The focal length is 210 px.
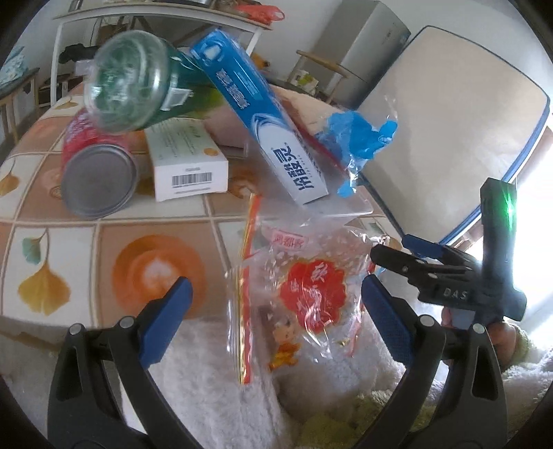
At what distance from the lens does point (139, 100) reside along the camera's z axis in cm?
9.5

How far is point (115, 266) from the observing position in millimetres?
121

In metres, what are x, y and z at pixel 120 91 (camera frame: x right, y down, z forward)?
(-0.098, -0.081, 0.086)

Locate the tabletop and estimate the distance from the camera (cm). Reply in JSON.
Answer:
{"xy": [103, 249], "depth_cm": 12.3}

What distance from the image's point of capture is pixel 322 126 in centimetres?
22.1

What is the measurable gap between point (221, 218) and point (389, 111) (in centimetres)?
199.6

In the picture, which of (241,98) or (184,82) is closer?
(184,82)

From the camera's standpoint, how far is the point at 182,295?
92 mm

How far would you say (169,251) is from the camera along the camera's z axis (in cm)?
15.2

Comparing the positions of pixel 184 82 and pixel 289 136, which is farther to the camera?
pixel 289 136

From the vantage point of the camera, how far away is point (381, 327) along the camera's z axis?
79 mm

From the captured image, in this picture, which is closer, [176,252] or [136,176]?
[136,176]

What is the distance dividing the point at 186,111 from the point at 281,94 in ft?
0.453

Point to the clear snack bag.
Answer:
(297, 293)

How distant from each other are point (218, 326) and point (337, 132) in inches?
7.95

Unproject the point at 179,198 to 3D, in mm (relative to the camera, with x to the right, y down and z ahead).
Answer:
(-96, -22, 192)

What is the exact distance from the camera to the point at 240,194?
23.4cm

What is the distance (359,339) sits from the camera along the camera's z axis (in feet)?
0.586

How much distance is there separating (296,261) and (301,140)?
5.18 inches
